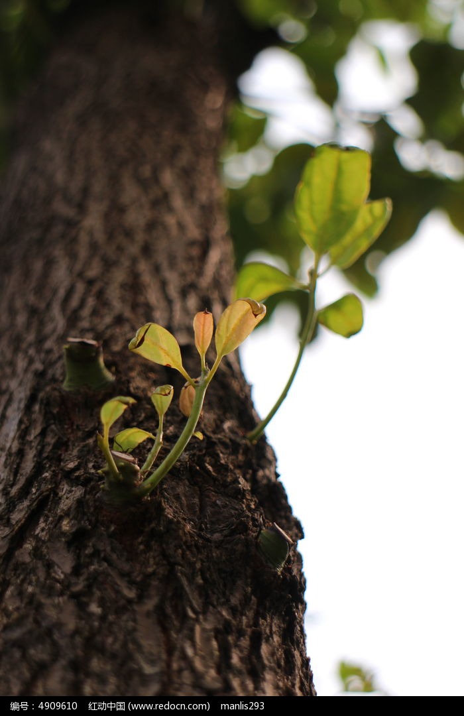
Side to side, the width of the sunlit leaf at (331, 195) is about three centimetres.
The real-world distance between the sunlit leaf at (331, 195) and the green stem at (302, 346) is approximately nine centimetres.
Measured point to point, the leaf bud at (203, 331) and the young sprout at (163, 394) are three centimetres apart.
